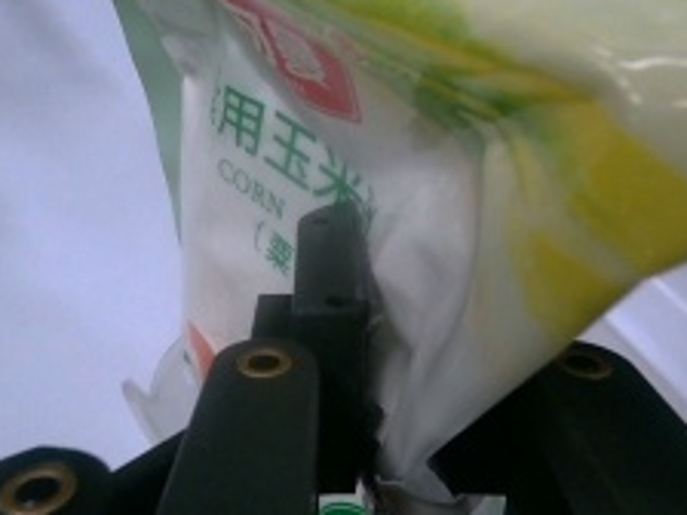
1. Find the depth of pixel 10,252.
approx. 11.8 inches
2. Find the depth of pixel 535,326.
approx. 2.5 inches
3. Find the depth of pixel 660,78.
approx. 2.0 inches
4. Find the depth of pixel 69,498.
approx. 2.3 inches
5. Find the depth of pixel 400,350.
approx. 3.3 inches
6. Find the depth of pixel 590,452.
approx. 2.5 inches
